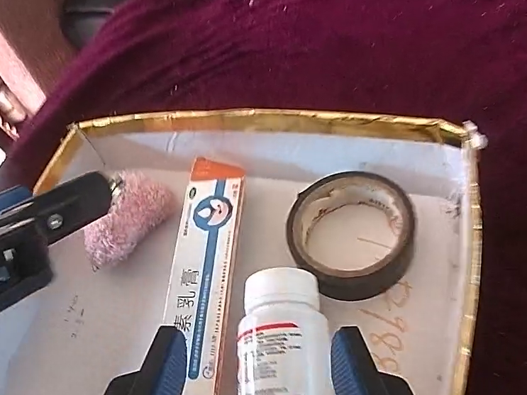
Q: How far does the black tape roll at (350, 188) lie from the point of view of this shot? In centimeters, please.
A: approx. 19.8 cm
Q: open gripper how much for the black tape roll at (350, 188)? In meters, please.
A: approx. 0.055 m
